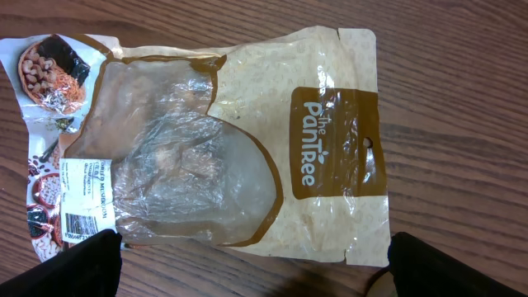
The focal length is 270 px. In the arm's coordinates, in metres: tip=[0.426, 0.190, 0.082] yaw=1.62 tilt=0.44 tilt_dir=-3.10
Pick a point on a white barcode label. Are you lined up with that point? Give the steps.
White barcode label: at (87, 206)
Going straight down, the gripper lands at: (261, 207)
Error right in the picture ≈ -0.099 m
Error up in the picture ≈ 0.002 m
Picture right, in the arm's axes = (cos(yaw), sin(yaw)) = (cos(1.62), sin(1.62)) = (-0.049, 0.999)
Picture up, in the arm's axes = (-sin(yaw), cos(yaw)) = (-0.999, -0.049)
Move = error right × picture right + error up × picture up = -0.099 × (-0.049, 0.999) + 0.002 × (-0.999, -0.049) = (0.003, -0.099) m
New position = tip + move = (0.426, 0.190) + (0.003, -0.099) = (0.429, 0.091) m
Length of the move = √(0.003² + (-0.099)²) = 0.099 m
Lined up (within 0.02 m)? 0.099 ≥ 0.02, so no
